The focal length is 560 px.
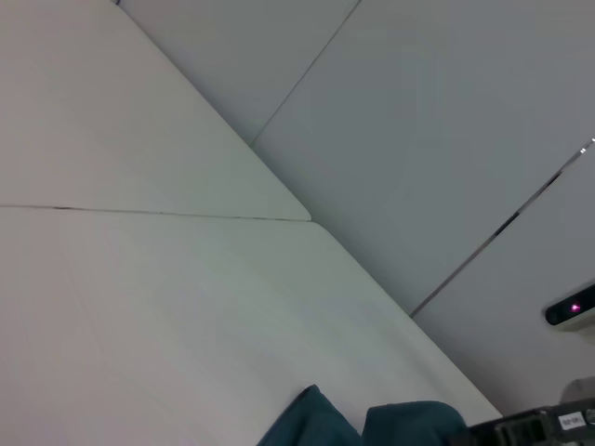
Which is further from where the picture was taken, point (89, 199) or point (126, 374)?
point (89, 199)

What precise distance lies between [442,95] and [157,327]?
1.866 ft

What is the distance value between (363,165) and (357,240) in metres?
0.116

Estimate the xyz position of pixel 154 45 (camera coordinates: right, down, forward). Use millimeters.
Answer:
(-251, -334, 1046)

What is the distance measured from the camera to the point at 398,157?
2.783 ft

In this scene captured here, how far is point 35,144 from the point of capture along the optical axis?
50.9 cm

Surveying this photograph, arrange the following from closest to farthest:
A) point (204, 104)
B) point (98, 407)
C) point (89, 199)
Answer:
point (98, 407) < point (89, 199) < point (204, 104)

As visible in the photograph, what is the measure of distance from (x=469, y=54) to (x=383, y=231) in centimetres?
27.9

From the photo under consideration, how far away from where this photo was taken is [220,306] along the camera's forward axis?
49.9cm

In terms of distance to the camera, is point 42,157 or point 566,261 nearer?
point 42,157

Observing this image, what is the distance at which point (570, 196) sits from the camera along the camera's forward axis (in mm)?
736

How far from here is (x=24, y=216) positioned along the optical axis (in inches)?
16.53

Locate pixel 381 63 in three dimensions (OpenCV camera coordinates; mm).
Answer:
(135, -247, 858)

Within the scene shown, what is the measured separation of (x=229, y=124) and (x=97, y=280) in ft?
2.034

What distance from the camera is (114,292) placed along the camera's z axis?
0.419 m

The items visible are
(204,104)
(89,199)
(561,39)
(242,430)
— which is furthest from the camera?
(204,104)

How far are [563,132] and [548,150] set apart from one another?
0.029 meters

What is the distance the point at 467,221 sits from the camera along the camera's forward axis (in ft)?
2.628

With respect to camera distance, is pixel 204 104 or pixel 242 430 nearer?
pixel 242 430

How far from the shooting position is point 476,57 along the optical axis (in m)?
0.789

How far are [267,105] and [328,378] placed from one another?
56.1 centimetres

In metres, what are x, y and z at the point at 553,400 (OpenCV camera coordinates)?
(0.343, 0.229, 0.749)

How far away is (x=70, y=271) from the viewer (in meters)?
0.404
